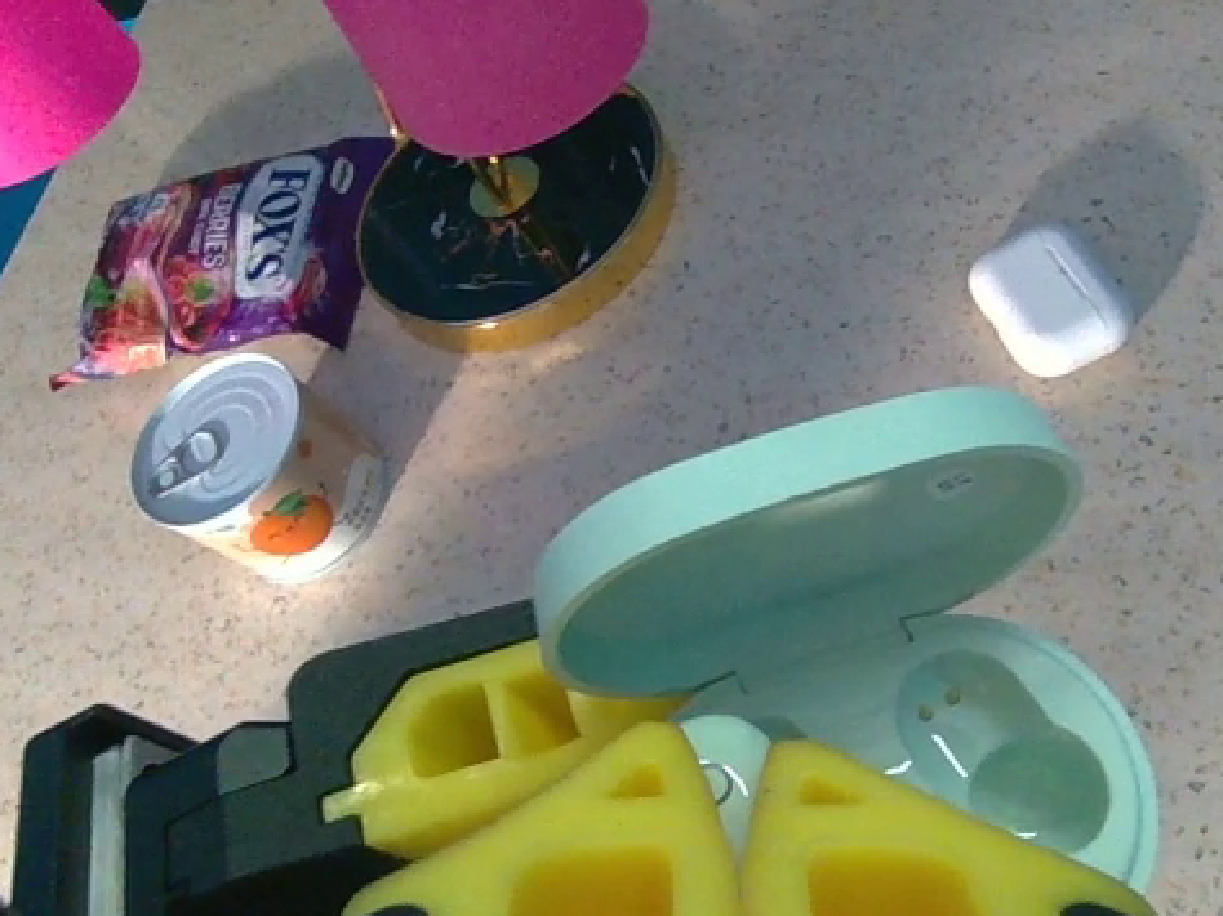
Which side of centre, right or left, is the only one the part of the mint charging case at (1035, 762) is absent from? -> Left
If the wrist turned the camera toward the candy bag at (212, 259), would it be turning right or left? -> Left
